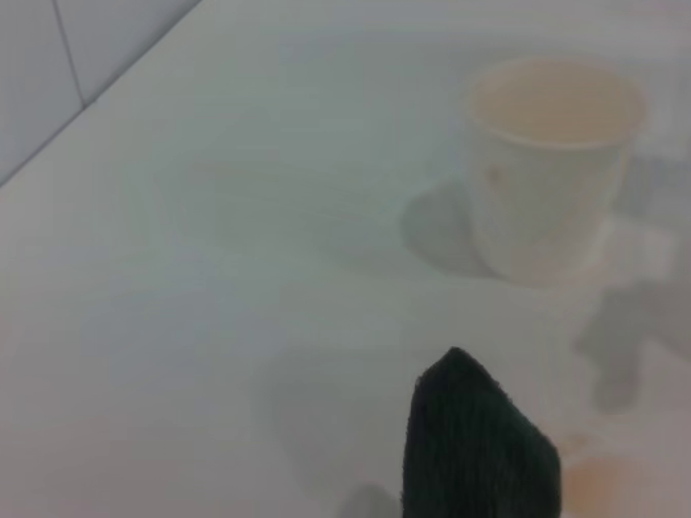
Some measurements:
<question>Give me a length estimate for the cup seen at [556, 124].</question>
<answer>about 0.098 metres</answer>
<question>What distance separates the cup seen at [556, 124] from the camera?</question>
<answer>about 0.358 metres</answer>
